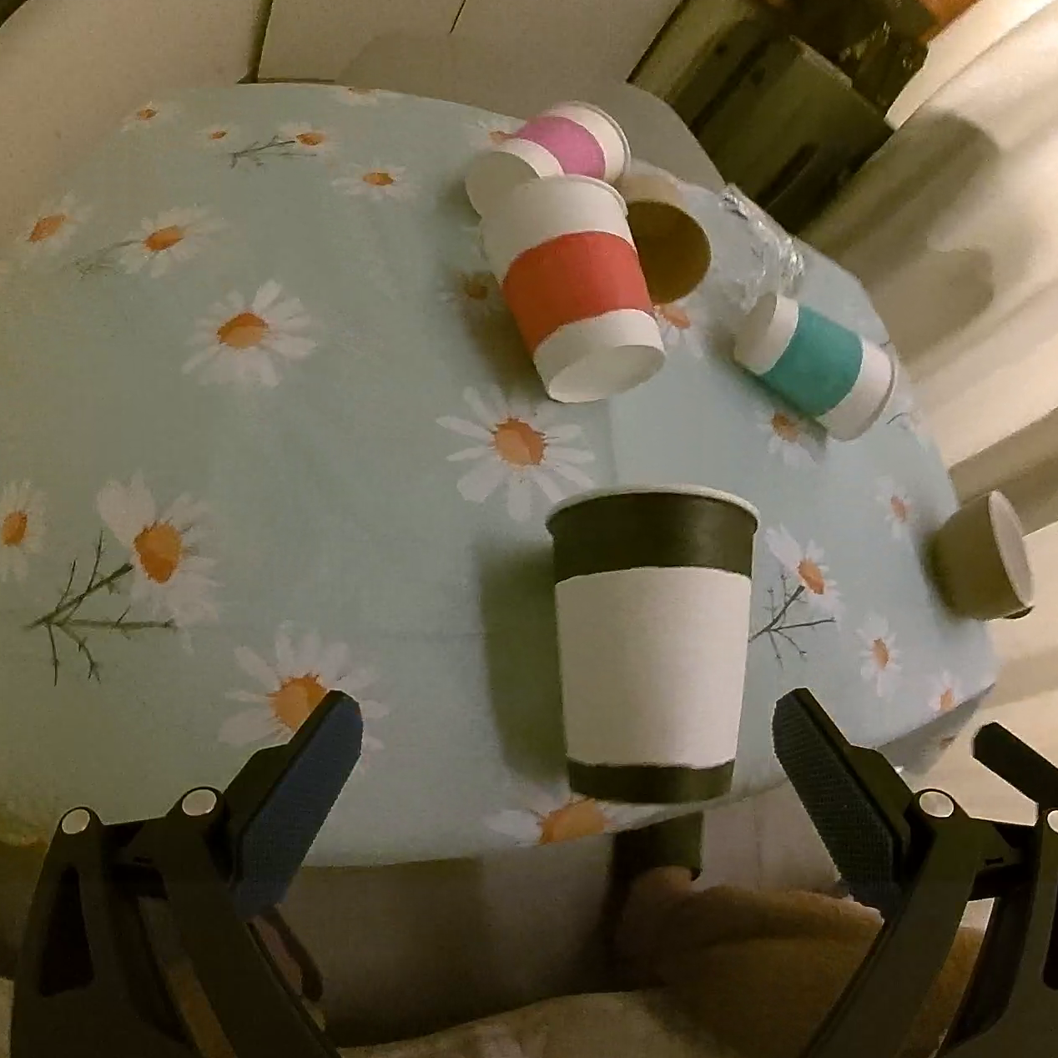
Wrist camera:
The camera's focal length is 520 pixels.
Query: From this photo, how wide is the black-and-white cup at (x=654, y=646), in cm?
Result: ~6 cm
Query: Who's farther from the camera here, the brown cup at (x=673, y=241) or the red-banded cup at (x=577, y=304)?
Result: the brown cup
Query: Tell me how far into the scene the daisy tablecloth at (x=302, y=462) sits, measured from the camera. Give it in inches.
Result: ~7 in
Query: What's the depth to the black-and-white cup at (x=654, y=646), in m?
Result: ~0.14 m
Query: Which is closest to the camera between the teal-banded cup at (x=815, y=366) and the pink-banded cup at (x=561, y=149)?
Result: the pink-banded cup
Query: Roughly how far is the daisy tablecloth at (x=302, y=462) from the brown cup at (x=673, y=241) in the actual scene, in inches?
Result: ~9 in
